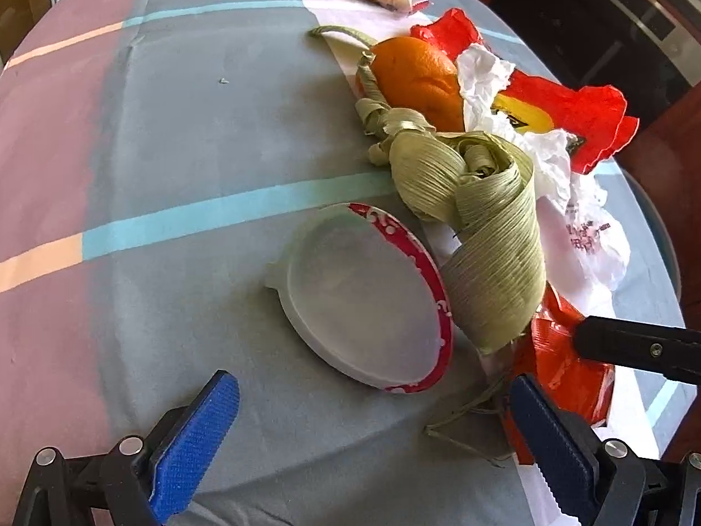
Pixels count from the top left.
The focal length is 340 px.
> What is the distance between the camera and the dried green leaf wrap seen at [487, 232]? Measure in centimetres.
11.8
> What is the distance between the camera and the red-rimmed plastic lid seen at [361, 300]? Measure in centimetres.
12.1
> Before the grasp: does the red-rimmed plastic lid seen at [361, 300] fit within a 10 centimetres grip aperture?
yes
